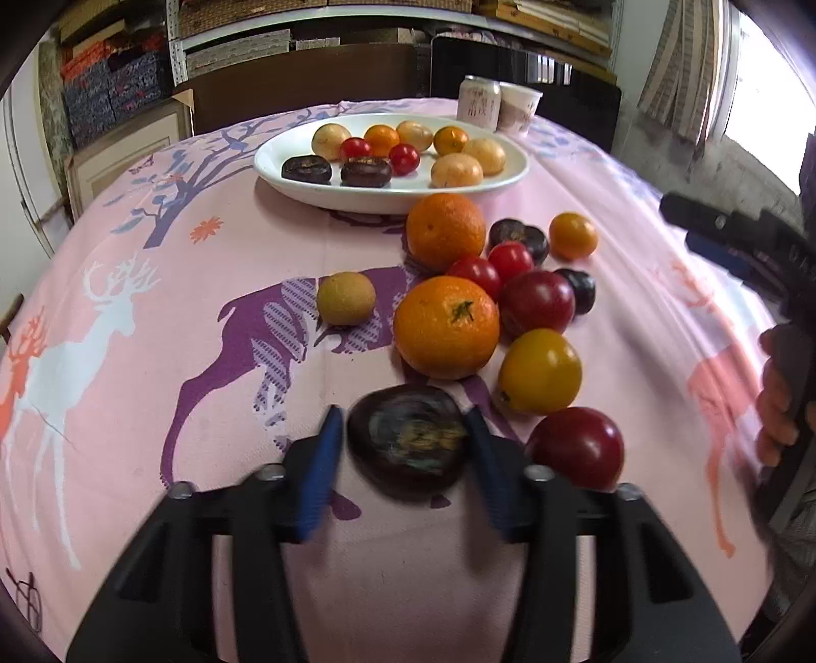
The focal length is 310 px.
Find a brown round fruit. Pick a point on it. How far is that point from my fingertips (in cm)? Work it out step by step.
Where the fingertips would meet: at (402, 418), depth ≈ 13.1 cm
Brown round fruit: at (346, 298), depth ≈ 14.4 cm
Forward = object depth − fingertip depth = 14.4 − 13.1 = 1.3 cm
Right of the fingertips ≈ -2.6 cm
Down from the fingertips ≈ -5.2 cm
Distance = √(forward² + right² + down²) = √(1.3² + (-2.6)² + (-5.2)²) = 6.0 cm
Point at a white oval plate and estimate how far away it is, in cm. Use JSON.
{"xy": [285, 148], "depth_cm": 26.6}
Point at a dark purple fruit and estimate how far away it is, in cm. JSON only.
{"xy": [409, 440], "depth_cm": 10.3}
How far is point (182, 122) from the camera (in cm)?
68.5
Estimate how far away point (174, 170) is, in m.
0.309
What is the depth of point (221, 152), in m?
0.326
